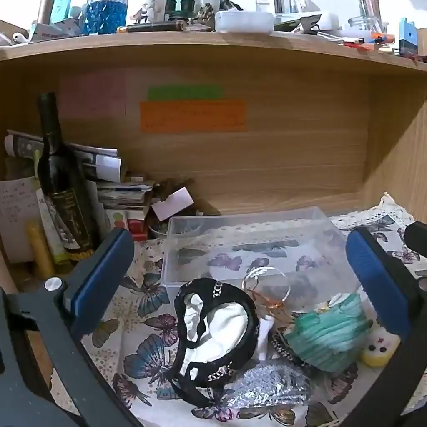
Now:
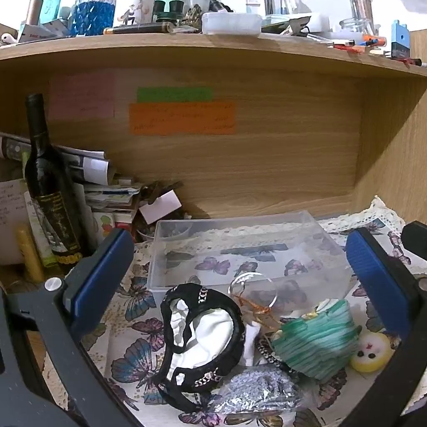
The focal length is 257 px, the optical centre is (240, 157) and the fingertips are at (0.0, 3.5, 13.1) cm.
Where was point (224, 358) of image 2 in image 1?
[238, 352]
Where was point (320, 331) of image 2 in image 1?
[332, 325]
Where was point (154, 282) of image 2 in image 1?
[167, 278]
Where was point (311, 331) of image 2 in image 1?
[323, 325]
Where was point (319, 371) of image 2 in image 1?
[331, 364]
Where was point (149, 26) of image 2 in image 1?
[162, 25]
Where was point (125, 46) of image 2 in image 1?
[138, 45]
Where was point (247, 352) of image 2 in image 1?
[260, 346]
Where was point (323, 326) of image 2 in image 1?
[336, 320]
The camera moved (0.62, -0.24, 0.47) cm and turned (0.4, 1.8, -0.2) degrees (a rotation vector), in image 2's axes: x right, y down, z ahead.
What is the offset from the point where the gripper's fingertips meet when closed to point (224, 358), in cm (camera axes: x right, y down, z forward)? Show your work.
In image 1: (238, 352)
Lens distortion: too large to triangulate
Depth by eye ≈ 17.9 cm
Right of the camera ≈ -1.4 cm
Down from the camera ≈ 18.2 cm
Offset = (right, down, depth) - fingertips = (-1.4, 18.2, 17.9) - (0.0, 3.5, 13.1) = (-1.4, 14.7, 4.8) cm
Would closing now pinch that exact spot? no
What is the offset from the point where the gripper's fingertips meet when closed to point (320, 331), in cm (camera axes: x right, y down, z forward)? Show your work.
In image 1: (332, 325)
Lens distortion: too large to triangulate
Depth by eye ≈ 19.0 cm
Right of the camera ≈ 7.4 cm
Down from the camera ≈ 16.2 cm
Offset = (right, down, depth) - fingertips = (7.4, 16.2, 19.0) - (0.0, 3.5, 13.1) = (7.4, 12.7, 5.9) cm
Would closing now pinch that exact spot? no
